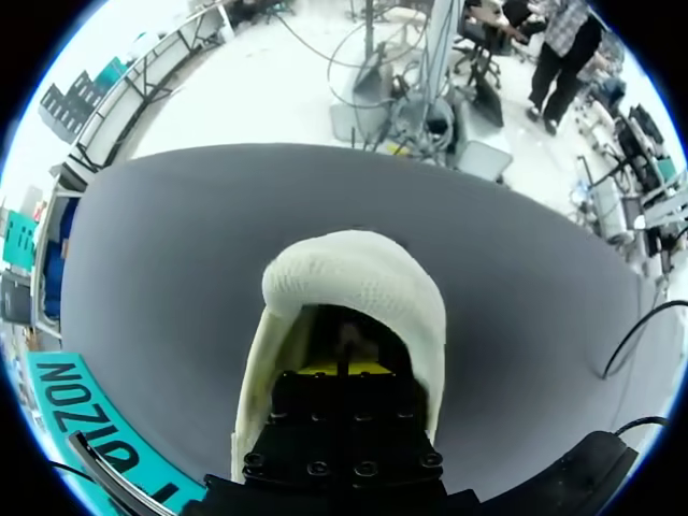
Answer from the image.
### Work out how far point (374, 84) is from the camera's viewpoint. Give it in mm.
about 718 millimeters

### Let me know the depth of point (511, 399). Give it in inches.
about 5 inches

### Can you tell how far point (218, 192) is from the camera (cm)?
about 19 centimeters

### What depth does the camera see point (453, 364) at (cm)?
about 14 centimeters

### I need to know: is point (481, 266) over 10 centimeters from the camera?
yes

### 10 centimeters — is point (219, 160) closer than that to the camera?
no

